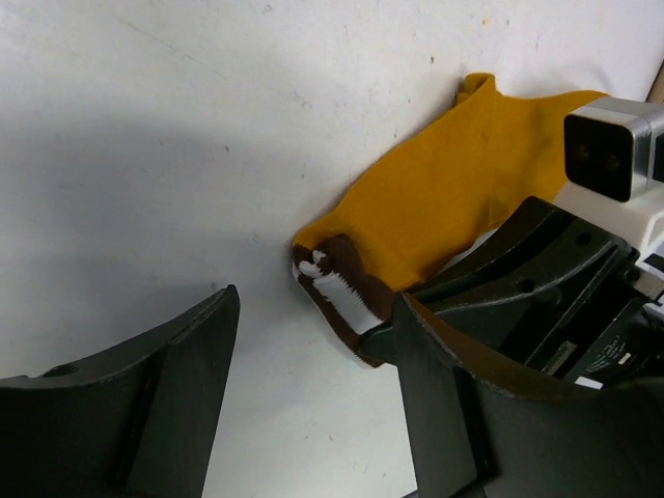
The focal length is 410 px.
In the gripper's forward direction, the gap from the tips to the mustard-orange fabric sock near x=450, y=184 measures 8.6 cm.
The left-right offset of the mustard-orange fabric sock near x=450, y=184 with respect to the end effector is 6.9 cm to the right.
